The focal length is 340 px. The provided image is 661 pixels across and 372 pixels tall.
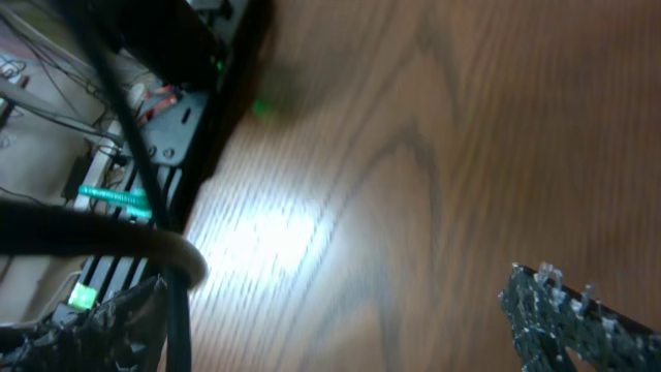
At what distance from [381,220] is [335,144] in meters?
0.073

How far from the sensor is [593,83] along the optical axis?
229 millimetres

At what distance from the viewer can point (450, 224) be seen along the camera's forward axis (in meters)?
0.224

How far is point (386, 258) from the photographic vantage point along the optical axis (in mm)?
228

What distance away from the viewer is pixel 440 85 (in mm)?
260

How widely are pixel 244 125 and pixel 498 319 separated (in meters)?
0.244

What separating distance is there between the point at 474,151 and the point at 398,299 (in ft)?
0.378

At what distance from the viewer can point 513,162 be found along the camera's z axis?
0.226 metres

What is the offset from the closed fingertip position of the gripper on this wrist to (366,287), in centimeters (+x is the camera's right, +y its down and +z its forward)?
(2.6, 3.5, 13.1)

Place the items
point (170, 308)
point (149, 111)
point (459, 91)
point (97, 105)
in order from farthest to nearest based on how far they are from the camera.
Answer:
point (97, 105) → point (149, 111) → point (459, 91) → point (170, 308)

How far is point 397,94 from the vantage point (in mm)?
268

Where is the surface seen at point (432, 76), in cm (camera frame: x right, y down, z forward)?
(8.3, -8.5, 26.5)

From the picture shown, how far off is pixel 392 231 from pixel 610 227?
0.423 feet

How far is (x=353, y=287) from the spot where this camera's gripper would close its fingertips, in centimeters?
13.9

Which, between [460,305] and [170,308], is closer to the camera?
[170,308]

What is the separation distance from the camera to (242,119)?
0.304 metres

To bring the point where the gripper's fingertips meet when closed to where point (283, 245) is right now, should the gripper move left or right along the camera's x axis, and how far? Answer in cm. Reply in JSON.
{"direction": "left", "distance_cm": 3.3}

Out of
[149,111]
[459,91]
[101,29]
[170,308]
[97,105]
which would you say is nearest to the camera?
[170,308]

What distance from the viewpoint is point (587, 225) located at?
20.2 centimetres

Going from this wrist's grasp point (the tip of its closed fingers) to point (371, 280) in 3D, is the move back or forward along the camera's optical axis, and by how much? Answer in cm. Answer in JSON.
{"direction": "forward", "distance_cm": 13.1}

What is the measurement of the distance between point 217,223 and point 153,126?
0.350ft

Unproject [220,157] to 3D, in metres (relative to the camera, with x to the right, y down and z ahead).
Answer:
(-0.094, -0.024, 0.296)

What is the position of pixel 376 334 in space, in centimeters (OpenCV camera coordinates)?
(3.1, 9.6, 21.4)

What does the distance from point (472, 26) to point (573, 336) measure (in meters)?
0.267

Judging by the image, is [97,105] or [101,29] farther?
[97,105]

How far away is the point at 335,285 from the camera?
23.1cm

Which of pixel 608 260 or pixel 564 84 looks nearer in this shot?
pixel 608 260
